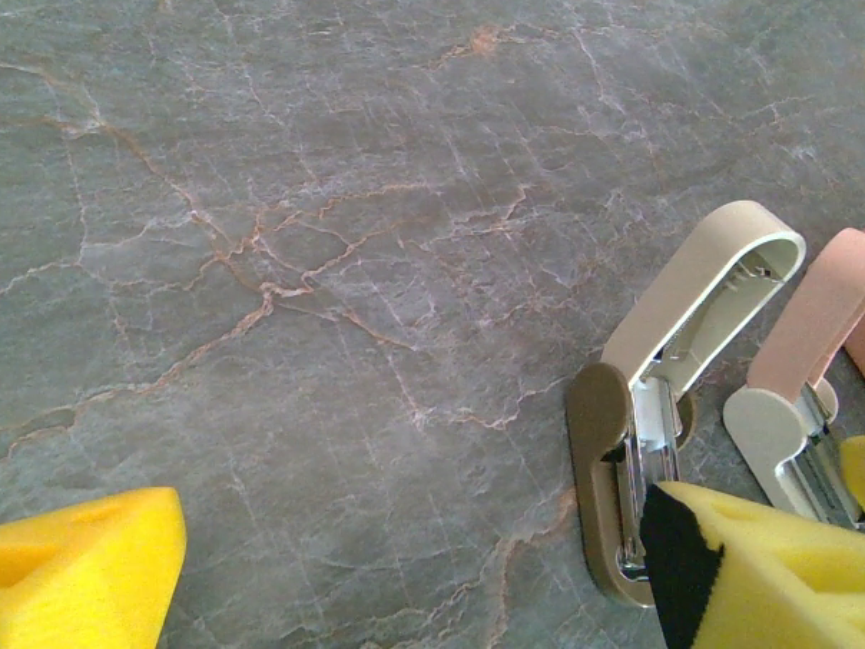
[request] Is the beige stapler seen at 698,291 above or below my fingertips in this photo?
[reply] Above.
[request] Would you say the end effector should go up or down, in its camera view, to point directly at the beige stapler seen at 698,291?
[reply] up
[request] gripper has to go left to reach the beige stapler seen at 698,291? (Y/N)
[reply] N.
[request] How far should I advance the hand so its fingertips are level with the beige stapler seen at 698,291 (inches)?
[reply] 2.3
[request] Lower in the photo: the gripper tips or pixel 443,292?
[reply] The gripper tips.
